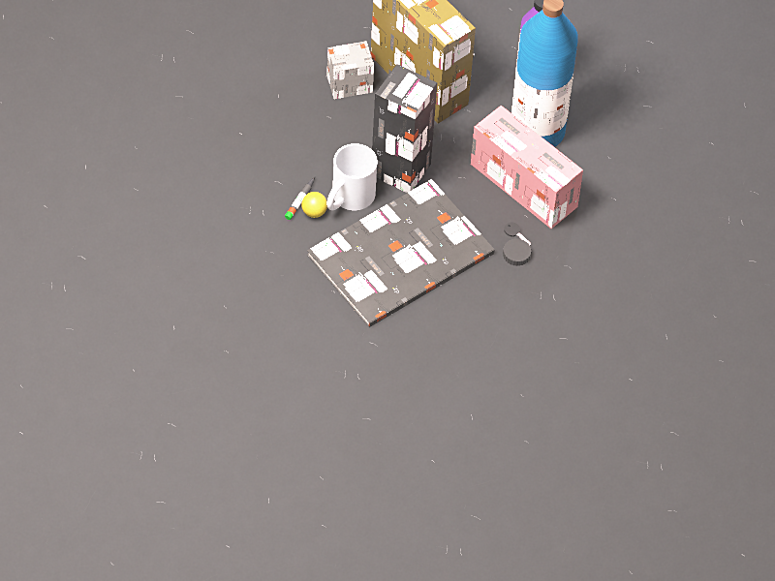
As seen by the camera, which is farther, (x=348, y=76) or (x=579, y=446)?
(x=348, y=76)

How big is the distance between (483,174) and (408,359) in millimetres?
367

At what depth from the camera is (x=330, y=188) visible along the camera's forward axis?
15.660 feet

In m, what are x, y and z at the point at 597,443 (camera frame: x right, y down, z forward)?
(0.310, 0.225, 4.529)

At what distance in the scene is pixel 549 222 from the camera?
4735 mm

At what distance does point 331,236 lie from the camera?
15.439 feet

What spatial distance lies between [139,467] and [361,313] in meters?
0.422

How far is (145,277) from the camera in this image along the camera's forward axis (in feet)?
15.309

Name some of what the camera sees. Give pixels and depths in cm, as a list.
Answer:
- cap (516, 252): 470.3 cm

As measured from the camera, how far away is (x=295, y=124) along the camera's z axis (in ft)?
15.882

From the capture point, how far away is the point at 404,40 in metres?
4.791

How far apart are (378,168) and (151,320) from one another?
437mm

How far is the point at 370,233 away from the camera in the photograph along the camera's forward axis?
471.1 centimetres

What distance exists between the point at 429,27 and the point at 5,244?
2.396ft

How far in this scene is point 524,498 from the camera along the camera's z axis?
4471 mm

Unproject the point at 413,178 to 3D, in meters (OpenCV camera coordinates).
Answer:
(0.040, -0.173, 4.749)
